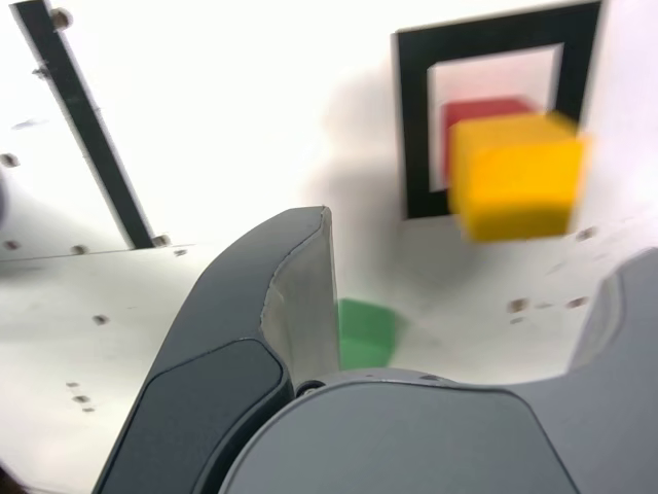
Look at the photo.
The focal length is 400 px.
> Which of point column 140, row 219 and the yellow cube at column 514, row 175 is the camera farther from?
point column 140, row 219
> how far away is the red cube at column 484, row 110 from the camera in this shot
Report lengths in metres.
approx. 0.20 m
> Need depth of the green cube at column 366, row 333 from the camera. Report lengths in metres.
approx. 0.30 m
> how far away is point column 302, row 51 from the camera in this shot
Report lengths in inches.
approx. 8 in
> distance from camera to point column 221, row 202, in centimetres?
approx. 26 cm
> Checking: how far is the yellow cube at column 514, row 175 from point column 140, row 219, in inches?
approx. 9 in
